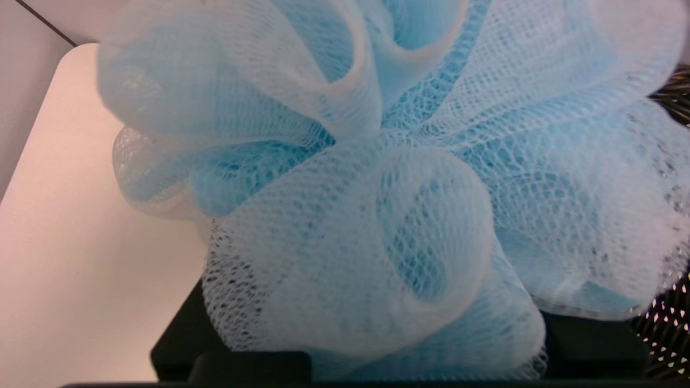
- The point at (166, 279) is how far from the camera?
- 11.0 inches.
- Give me the range from the camera to the point at (54, 201).
- 11.6 inches.
- Depth check: is the point at (140, 354) in front of the point at (99, 103) from the camera's point of view?
- Yes.
- Work out how far the point at (46, 199) is from the camera's viewpoint.
- 11.6 inches.
- Between the point at (148, 284) and the point at (46, 199), what's the distance?
- 4.7 inches.
- Depth to the point at (77, 349), please.
- 10.6 inches.
